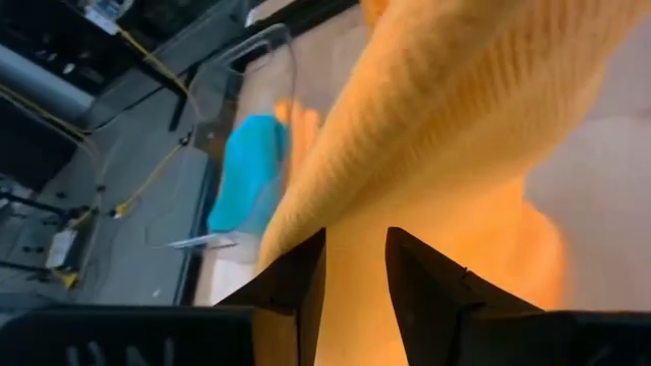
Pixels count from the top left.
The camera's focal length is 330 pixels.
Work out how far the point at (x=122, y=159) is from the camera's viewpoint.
2.87 m
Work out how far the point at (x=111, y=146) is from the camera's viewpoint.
3.16 m
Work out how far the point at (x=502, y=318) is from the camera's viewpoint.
0.05 m
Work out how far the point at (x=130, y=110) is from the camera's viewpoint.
3.28 m
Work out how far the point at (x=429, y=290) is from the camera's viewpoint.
0.07 m
